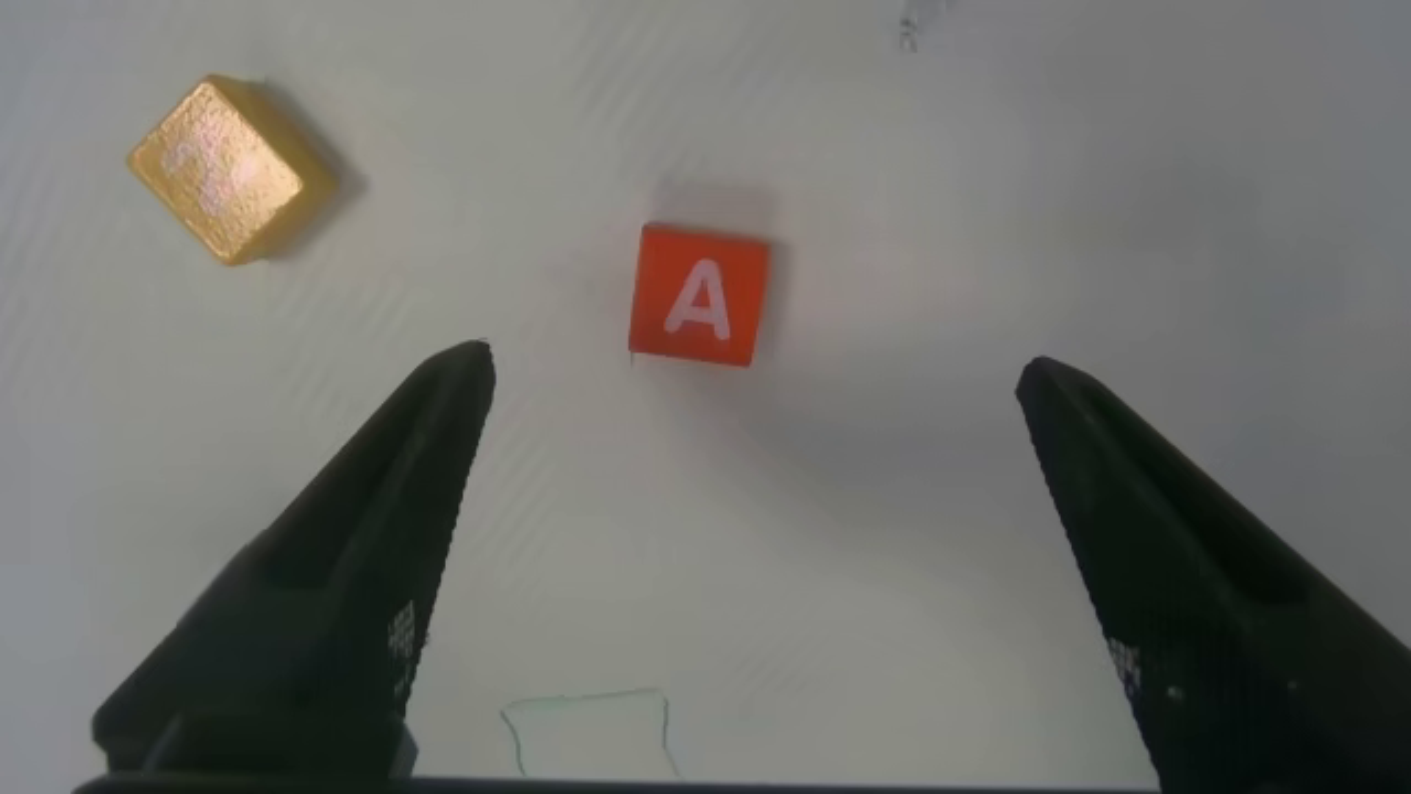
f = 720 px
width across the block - 3.0 cm
